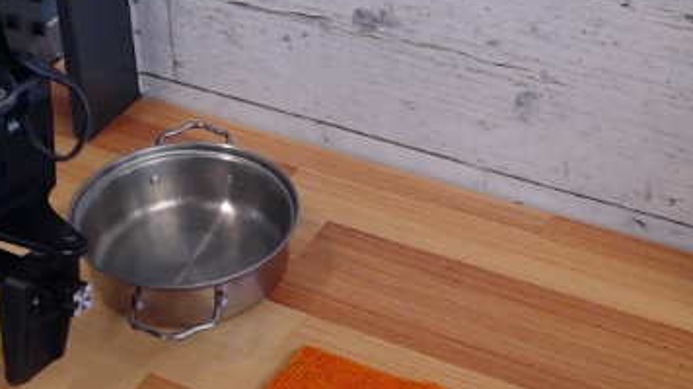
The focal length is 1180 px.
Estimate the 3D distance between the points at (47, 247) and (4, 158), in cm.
3.7
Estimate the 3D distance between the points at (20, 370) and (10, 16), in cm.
12.9
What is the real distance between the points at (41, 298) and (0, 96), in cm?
7.2
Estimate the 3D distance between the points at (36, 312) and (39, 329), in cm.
0.9
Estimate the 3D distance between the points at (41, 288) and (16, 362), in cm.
3.5
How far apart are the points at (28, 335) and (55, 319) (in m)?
0.025
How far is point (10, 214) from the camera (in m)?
0.426
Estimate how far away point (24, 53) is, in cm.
40.3
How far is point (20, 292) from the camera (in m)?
0.418
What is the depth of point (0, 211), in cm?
42.6
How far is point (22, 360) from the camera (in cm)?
43.8
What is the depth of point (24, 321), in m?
0.425
